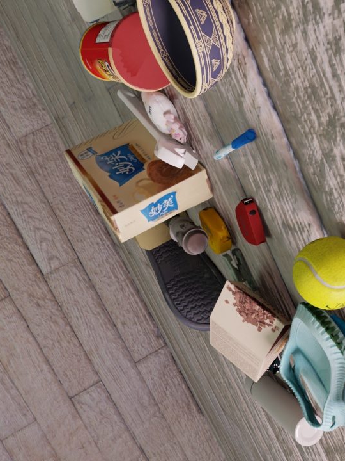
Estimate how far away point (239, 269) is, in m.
0.88
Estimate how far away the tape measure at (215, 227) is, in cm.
88.5
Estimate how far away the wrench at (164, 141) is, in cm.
88.6
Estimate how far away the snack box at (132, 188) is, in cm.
89.2
